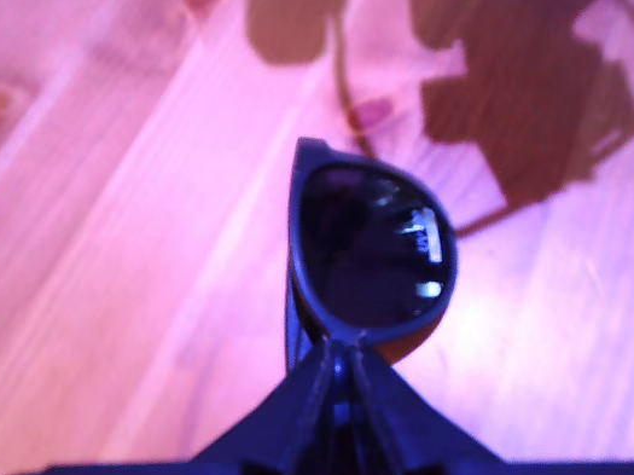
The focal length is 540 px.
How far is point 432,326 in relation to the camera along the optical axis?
0.154 metres

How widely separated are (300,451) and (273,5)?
17.5cm

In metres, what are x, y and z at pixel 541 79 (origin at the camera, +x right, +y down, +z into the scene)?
(0.075, -0.053, 0.181)

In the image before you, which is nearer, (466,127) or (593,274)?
(593,274)

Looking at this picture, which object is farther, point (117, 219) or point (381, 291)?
point (117, 219)

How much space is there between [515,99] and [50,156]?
16.2 centimetres

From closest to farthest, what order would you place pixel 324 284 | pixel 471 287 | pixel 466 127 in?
1. pixel 324 284
2. pixel 471 287
3. pixel 466 127

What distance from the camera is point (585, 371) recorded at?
0.146 metres

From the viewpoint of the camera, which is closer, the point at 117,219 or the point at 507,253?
the point at 507,253

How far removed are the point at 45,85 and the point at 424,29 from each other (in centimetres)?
14.4

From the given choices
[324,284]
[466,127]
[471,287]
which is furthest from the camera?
[466,127]

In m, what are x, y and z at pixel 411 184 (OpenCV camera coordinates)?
(0.027, -0.015, 0.156)

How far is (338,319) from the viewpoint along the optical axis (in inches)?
5.26

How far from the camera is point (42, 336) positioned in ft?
0.563

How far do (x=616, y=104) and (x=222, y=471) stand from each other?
0.171 meters

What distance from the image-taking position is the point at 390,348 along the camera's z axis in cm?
14.5

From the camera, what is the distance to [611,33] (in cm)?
18.4

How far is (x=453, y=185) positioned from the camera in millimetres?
171

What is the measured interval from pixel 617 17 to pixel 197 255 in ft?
0.534

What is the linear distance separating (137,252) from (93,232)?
1.8cm

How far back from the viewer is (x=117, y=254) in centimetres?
17.9

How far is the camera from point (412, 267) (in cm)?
14.8

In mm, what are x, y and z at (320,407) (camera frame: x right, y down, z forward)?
(1, 31, 101)
